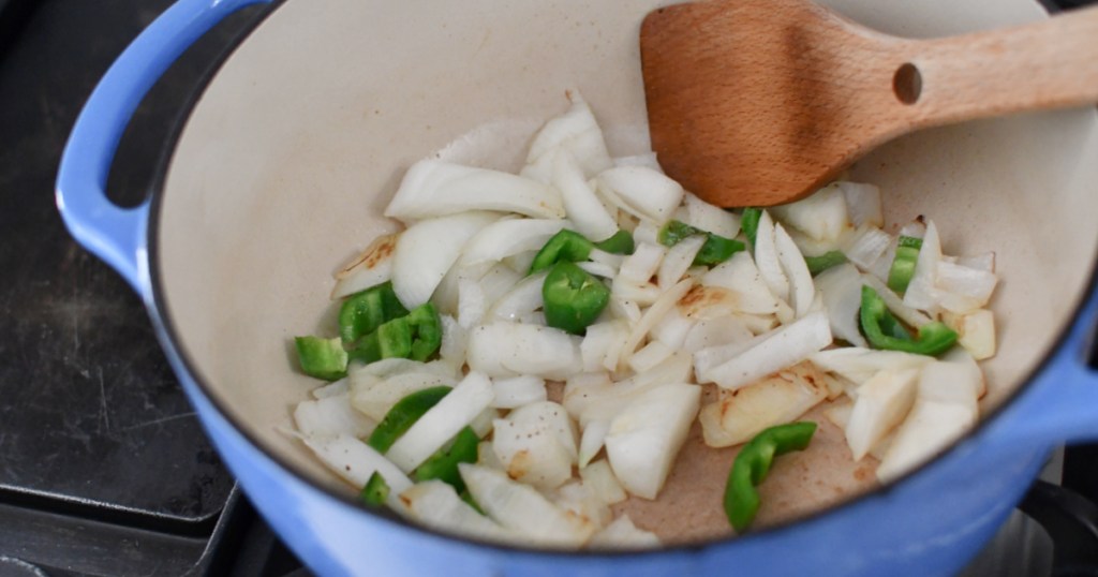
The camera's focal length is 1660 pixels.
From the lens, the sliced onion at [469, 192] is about 50.8 cm away.
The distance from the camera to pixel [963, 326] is 45.9 cm.
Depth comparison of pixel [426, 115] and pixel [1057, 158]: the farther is pixel [426, 115].
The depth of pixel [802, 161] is 49.2 cm.
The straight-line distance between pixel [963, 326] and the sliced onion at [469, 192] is 15.3 cm.
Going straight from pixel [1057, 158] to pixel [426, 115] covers 19.6 cm.
